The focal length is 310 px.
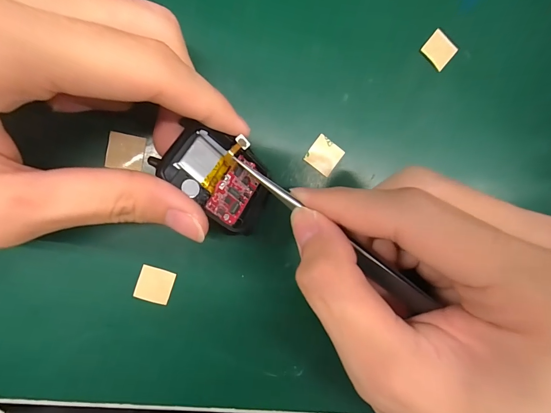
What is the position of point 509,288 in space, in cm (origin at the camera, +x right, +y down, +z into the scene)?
(6.3, 2.2, 8.5)

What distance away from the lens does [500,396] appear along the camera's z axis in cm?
9.4

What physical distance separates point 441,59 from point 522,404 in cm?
14.9

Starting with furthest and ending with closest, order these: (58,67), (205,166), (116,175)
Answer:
(205,166), (116,175), (58,67)

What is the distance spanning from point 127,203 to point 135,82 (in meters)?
0.04

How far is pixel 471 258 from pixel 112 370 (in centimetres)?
15.6

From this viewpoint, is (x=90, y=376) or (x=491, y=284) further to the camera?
(x=90, y=376)

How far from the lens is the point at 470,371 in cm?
9.8

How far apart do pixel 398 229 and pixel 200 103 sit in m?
0.08

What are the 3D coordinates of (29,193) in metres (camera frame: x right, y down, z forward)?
(-0.075, -0.004, 0.096)

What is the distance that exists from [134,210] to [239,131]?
0.05m

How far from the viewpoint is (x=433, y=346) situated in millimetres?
101

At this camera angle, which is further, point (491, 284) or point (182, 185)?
point (182, 185)

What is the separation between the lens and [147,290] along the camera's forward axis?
14.3cm

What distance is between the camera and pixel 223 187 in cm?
13.2

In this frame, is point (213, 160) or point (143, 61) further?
point (213, 160)

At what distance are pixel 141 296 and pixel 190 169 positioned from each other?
0.07 metres

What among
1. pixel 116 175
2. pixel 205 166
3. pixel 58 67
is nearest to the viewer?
pixel 58 67

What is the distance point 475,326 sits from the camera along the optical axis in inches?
3.74

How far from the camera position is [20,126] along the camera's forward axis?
4.83 inches

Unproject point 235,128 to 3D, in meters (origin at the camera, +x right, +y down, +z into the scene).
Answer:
(-0.016, -0.032, 0.130)

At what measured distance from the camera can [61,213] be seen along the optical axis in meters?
0.10

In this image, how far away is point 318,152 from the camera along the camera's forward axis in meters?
0.15
